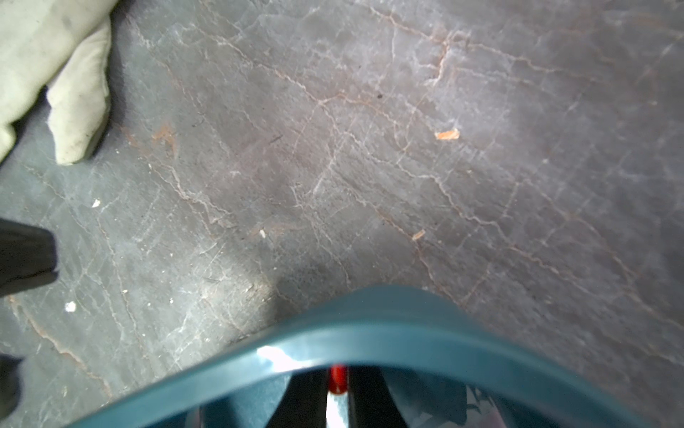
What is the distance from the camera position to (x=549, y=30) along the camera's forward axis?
3.54 inches

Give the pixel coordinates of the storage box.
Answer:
(407, 325)

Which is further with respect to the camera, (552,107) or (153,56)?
(153,56)

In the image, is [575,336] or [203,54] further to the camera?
[203,54]

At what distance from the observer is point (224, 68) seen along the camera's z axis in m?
0.122

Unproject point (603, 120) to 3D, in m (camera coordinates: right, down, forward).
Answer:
(0.095, -0.029, 0.085)

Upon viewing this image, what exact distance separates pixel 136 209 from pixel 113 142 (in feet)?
0.132

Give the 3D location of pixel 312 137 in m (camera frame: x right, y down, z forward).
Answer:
(-0.011, -0.030, 0.110)

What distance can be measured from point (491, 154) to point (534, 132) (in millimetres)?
16

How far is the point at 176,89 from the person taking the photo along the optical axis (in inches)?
5.07

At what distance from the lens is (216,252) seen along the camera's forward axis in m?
0.120

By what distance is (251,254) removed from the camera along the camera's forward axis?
116 mm

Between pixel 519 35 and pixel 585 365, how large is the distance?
0.379ft

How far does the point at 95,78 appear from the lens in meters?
0.129

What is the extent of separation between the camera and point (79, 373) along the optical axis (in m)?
0.137

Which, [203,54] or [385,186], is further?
[203,54]

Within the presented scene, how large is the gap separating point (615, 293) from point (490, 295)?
0.039m

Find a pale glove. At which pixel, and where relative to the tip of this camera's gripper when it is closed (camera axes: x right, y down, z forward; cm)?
(73, 93), offset (-14.6, -10.9, 3.6)

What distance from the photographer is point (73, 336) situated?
140mm
